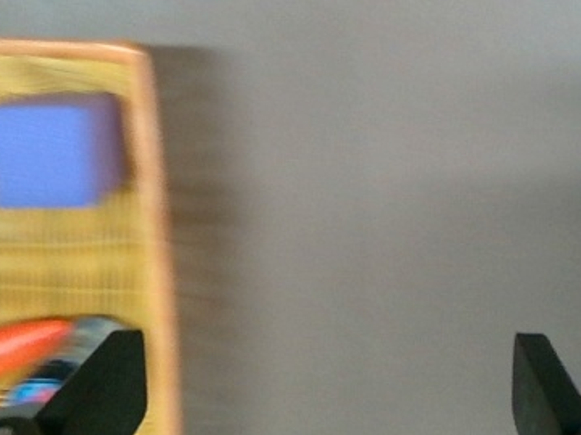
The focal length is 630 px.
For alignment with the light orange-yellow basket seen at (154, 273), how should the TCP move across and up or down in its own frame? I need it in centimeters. To center the light orange-yellow basket seen at (154, 273) on the tool axis, the gripper moves 11.5 centimeters left and 3.7 centimeters down.
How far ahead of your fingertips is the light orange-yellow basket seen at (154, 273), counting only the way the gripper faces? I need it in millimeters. 198 millimeters in the pointing direction.
